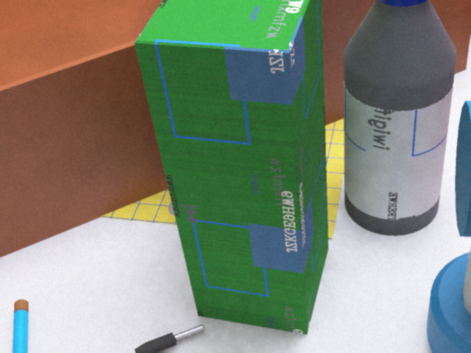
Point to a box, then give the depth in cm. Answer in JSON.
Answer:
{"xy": [243, 151], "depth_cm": 32.8}

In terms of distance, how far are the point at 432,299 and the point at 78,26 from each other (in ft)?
1.45

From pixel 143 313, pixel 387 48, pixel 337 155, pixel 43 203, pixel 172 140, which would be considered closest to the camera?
pixel 172 140

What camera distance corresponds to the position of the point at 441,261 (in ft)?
1.45

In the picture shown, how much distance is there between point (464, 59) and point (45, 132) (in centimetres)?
32.7

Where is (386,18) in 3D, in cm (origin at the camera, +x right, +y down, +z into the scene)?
(7.8, -8.2, 37.6)

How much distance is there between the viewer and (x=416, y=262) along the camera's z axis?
443 mm

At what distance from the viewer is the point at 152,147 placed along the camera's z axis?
0.48 metres

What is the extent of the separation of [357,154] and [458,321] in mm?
114

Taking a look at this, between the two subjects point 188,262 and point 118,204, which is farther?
point 118,204

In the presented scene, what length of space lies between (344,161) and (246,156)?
14.2cm

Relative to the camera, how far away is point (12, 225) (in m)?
0.47

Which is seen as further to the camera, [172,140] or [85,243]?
[85,243]

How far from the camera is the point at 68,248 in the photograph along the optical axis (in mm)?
482

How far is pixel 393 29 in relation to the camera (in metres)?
0.38

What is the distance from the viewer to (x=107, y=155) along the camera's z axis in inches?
18.56

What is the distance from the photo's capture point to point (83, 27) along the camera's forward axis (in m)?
0.68

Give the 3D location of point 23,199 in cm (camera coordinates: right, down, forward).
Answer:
(-13.4, 1.5, 46.3)
